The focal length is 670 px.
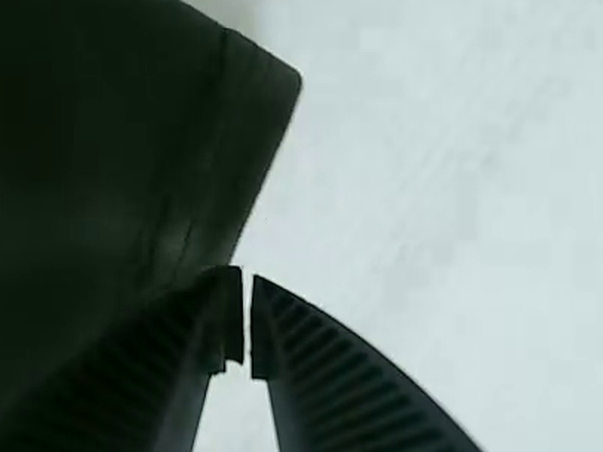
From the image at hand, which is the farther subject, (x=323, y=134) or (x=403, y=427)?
(x=323, y=134)

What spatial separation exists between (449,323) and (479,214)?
0.104ft

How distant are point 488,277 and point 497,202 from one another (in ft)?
0.07

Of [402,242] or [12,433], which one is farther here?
[402,242]

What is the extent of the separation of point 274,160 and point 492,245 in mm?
64

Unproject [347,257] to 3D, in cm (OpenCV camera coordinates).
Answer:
(1.2, 0.8, 17.6)

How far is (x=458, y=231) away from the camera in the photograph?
0.18m

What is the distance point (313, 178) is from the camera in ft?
0.55

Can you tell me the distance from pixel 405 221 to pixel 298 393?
8.4 centimetres

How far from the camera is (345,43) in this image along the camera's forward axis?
16.0 cm

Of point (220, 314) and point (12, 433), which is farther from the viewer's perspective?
point (220, 314)

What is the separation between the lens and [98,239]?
0.15 m

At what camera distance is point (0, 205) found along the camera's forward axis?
0.473 ft

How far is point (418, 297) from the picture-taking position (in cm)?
18.3

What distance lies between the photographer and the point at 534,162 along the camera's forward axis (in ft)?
0.58

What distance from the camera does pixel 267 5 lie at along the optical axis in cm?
15.5

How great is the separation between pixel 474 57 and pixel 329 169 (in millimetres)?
46

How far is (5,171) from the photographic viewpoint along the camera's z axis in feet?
0.47

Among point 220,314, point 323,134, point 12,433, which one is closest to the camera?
point 12,433

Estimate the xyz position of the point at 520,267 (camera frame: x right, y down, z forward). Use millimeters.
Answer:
(60, 11, 186)

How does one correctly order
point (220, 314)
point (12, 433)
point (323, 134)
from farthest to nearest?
point (323, 134), point (220, 314), point (12, 433)

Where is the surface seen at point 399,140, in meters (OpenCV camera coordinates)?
(0.025, -0.022, 0.170)

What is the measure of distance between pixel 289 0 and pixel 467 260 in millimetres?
83
